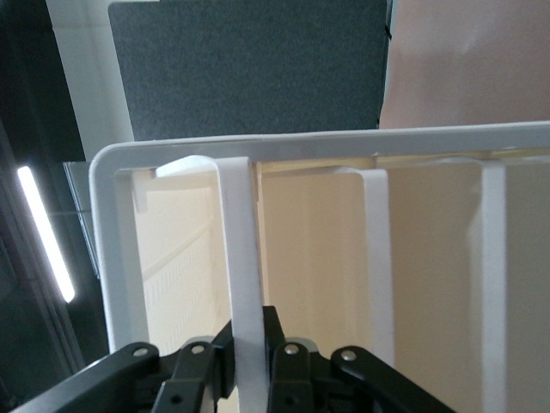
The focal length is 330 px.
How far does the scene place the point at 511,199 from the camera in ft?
0.611

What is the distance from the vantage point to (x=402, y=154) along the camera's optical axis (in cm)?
16.5

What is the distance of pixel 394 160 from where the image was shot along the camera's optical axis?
17.7 centimetres

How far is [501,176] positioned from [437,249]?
0.171 ft

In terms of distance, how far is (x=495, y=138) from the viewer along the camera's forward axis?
0.166 m

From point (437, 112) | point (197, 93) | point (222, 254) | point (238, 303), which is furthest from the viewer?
point (197, 93)

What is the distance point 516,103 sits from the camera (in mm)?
277

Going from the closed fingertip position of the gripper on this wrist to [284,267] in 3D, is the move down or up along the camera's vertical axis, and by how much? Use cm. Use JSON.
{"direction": "up", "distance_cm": 2.8}

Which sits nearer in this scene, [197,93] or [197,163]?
[197,163]

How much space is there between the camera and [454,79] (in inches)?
14.33

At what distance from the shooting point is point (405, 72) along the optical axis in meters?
0.489

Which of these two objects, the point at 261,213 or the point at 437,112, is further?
the point at 437,112

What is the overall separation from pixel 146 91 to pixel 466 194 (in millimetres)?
2648

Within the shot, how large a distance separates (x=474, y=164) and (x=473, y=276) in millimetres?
66

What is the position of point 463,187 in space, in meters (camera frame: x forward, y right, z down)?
(0.186, 0.104, -0.013)

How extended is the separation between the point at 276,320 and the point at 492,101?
295 mm

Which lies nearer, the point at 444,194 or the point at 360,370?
the point at 360,370

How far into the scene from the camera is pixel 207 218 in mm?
307

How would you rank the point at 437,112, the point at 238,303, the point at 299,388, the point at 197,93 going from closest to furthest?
the point at 299,388 → the point at 238,303 → the point at 437,112 → the point at 197,93

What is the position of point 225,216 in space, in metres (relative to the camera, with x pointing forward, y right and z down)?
(0.127, -0.020, 0.002)

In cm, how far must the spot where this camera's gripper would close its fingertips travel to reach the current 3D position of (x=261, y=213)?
6.7

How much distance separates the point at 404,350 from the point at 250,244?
0.129 meters

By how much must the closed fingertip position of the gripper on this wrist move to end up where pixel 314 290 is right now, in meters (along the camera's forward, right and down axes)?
(0.039, 0.033, -0.013)

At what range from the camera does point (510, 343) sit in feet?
0.644

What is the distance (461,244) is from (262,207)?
0.119 m

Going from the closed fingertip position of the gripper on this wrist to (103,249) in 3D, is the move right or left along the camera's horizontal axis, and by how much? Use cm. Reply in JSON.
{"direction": "left", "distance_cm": 7.6}

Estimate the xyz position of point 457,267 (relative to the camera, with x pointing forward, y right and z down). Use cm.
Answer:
(19.7, 10.7, 3.4)
